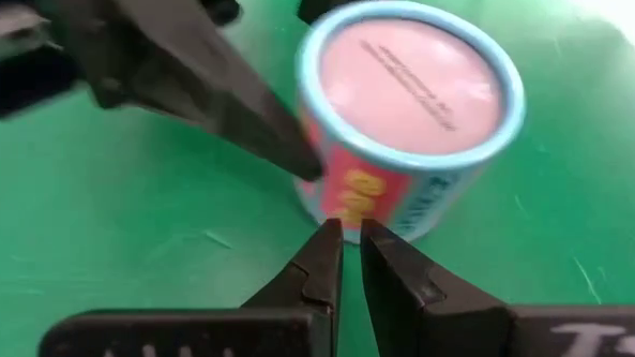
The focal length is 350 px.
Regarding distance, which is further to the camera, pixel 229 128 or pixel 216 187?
pixel 216 187

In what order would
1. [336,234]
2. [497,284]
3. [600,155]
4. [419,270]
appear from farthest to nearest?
[600,155], [497,284], [336,234], [419,270]

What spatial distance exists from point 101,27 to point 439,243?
137mm

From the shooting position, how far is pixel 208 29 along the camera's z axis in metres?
0.103

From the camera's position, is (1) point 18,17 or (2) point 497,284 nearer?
(1) point 18,17

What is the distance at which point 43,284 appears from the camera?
12.5 centimetres

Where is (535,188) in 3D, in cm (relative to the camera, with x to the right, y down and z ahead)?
(10.4, 0.5, 16.3)

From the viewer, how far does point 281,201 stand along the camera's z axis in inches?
5.96

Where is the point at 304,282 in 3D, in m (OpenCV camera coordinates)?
(-0.002, 0.020, 0.067)

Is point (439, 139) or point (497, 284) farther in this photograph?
point (497, 284)

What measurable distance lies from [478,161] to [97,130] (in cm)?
16.8

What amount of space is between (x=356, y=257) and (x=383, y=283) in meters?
0.059

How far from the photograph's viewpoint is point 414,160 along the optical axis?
0.093 m

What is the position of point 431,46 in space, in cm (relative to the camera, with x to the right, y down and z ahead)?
(3.8, -4.4, 11.6)

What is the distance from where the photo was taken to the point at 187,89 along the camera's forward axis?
0.362 ft

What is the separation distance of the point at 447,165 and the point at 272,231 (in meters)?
0.077

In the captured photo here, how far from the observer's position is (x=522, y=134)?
0.601ft

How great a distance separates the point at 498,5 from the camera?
0.262 metres

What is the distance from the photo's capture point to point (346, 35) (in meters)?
0.115

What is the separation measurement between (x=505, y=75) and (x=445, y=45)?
0.072ft

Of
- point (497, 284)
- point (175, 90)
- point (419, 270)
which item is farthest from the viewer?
point (497, 284)

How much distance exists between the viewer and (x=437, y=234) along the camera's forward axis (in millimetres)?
146

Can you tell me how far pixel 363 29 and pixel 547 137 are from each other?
0.129m
